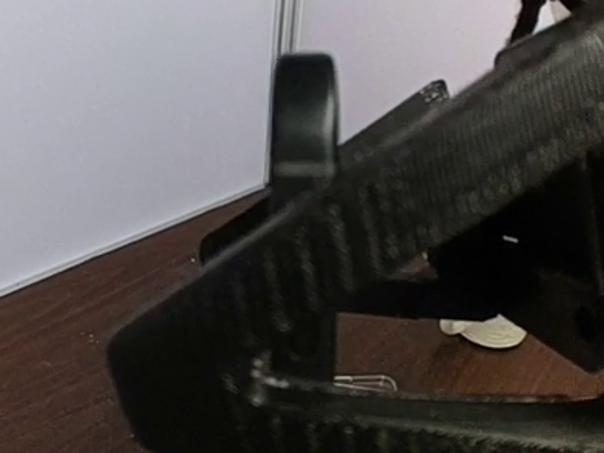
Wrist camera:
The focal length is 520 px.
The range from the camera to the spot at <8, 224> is 23 inches.
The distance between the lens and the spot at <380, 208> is 2 inches.
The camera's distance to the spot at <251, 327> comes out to 2 inches.
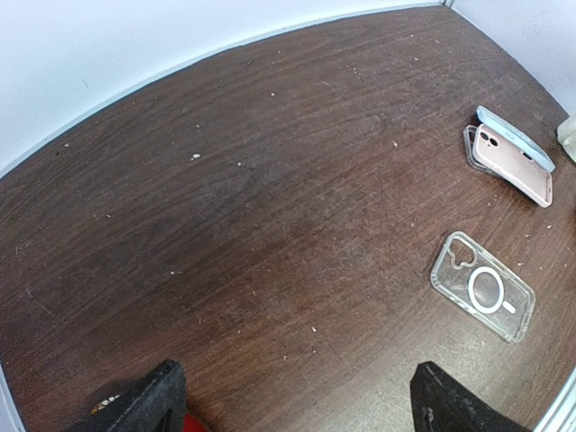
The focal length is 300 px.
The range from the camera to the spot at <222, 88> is 15 inches.
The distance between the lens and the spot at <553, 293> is 12 inches.
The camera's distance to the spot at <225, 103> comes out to 15 inches.
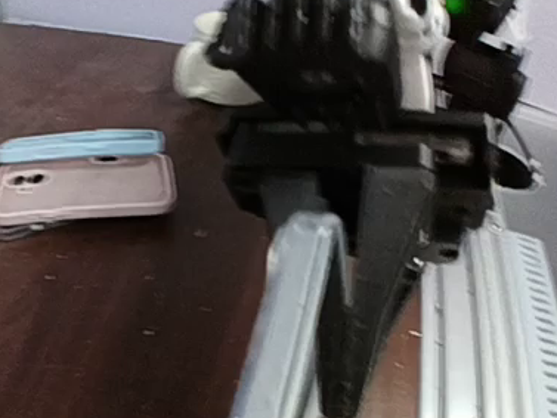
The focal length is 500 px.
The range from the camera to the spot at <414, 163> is 6 inches.
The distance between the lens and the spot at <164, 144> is 19 inches.
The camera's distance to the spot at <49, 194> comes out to 15 inches.
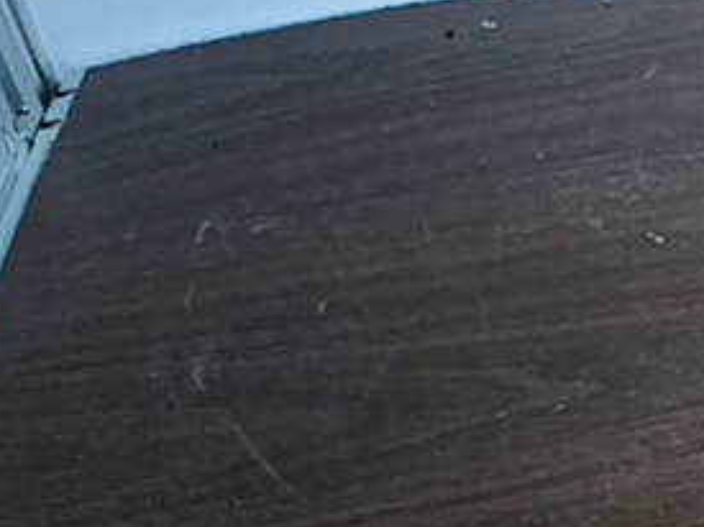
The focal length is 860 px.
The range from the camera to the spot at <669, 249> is 10 inches.
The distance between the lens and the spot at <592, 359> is 9 inches.
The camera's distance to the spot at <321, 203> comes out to 12 inches.
